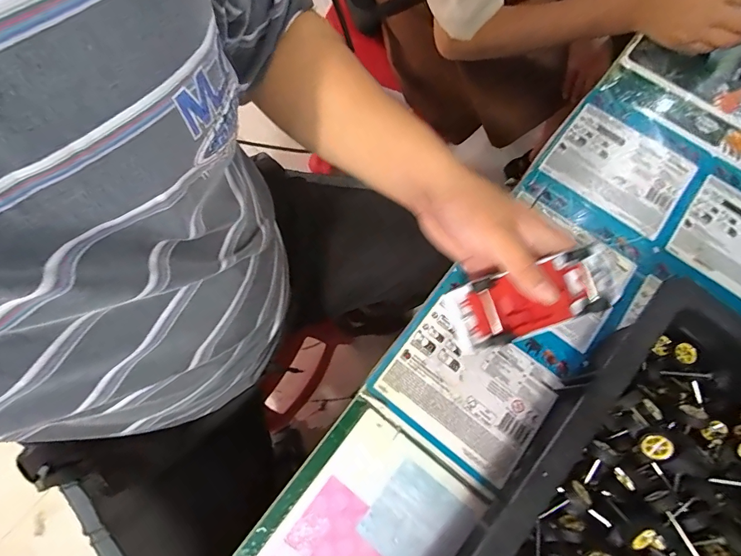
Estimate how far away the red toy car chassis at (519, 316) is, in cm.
31.3
